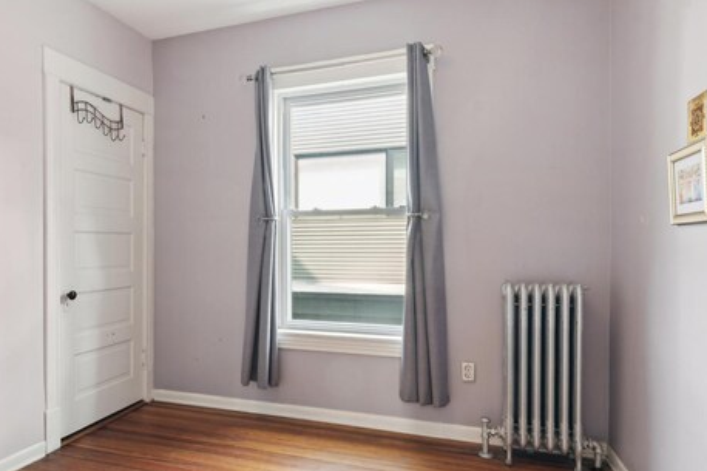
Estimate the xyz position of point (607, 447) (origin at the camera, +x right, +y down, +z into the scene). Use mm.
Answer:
(1355, 1143, 2752)

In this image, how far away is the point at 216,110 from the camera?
3.39 m

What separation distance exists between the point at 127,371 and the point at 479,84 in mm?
3003

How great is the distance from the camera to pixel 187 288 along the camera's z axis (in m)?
3.44

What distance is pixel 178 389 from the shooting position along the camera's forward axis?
345 centimetres

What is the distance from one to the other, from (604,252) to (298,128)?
78.6 inches

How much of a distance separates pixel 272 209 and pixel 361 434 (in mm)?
1539

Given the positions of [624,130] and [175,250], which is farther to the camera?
[175,250]

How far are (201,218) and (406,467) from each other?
82.7 inches

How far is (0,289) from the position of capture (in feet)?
7.57

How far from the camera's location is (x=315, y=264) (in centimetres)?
330

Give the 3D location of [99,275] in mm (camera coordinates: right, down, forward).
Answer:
(-1661, 262, 2994)

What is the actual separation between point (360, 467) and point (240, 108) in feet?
7.88

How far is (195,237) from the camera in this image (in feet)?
11.2

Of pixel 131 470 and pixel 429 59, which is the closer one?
pixel 131 470

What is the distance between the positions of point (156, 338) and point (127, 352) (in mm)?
259

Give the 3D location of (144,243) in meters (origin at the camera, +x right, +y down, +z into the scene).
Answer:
(-1.54, 0.06, 3.40)

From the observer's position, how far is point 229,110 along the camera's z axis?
3358mm

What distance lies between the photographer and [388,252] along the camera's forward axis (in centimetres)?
316

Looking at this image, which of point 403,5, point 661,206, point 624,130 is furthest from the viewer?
point 403,5

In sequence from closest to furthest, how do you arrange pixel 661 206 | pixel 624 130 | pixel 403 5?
1. pixel 661 206
2. pixel 624 130
3. pixel 403 5

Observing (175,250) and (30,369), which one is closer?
(30,369)

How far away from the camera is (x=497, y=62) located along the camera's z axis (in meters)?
2.92
